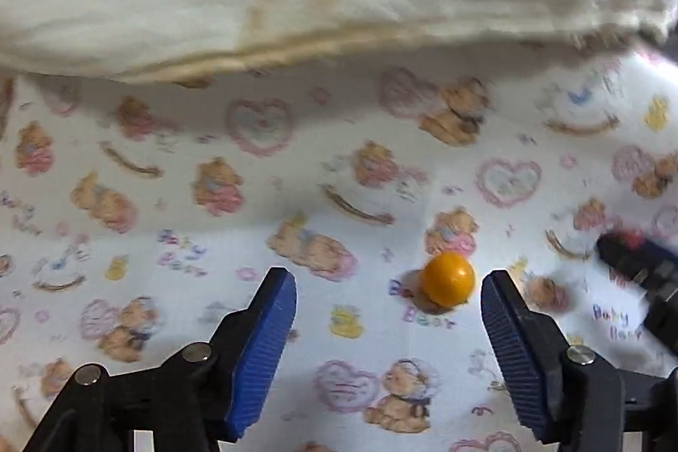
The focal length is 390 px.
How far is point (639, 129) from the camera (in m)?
0.174
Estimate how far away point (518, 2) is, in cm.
11.2
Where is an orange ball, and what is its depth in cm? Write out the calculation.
Pixel: (449, 279)
Opposite edges: (432, 302), (464, 257)
Size in pixels = √((464 - 432)² + (302 - 257)²) = 55 px
Actual size ≈ 2.8 cm
Distance = focal length · actual size / size in pixels = 390 · 2.8 / 55 = 19.9 cm
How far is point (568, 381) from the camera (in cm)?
6.5
